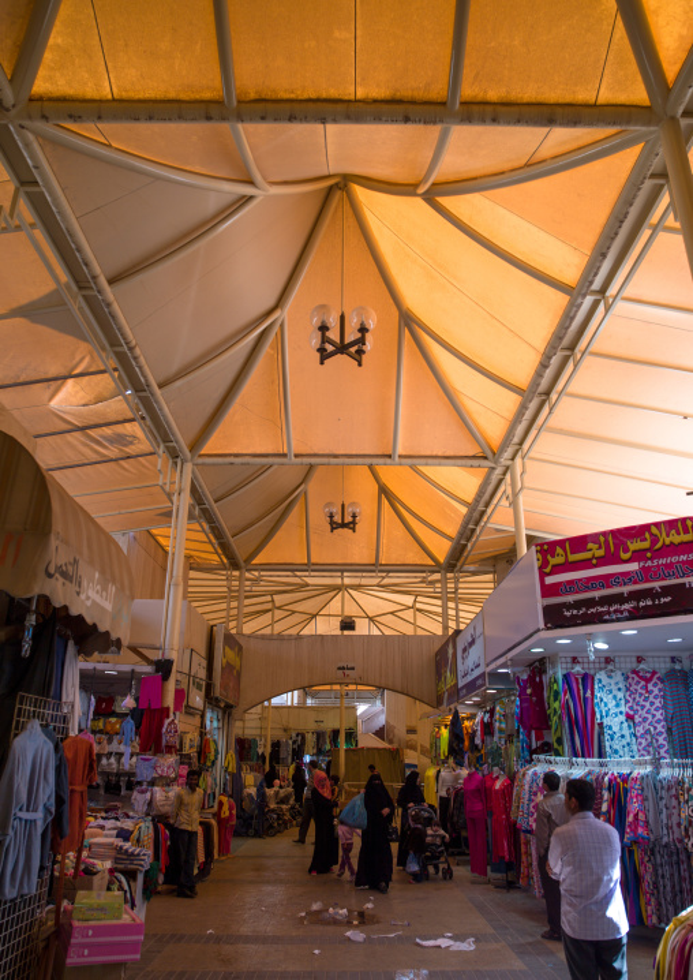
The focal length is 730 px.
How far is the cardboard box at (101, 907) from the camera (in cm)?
518.0
